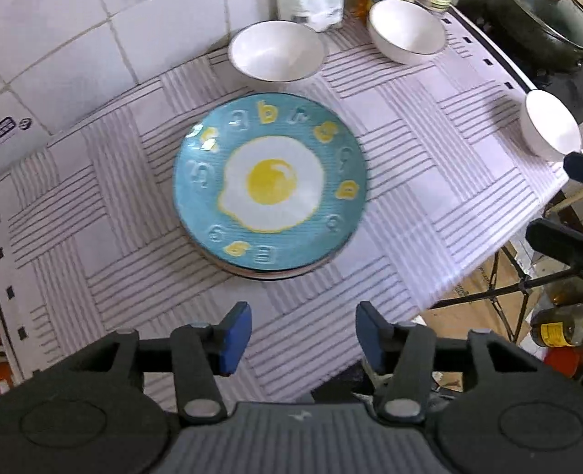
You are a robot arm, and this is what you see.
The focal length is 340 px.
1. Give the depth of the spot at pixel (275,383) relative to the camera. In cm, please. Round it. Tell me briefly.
Roughly 32 centimeters from the viewpoint.
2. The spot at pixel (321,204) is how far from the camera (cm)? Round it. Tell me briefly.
Estimated at 35 centimeters.
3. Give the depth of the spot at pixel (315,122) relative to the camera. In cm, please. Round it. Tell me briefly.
36 centimeters.
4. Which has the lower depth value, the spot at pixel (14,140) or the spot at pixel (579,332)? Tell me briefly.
The spot at pixel (14,140) is the nearer one.
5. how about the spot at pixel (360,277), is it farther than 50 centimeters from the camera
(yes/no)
No.
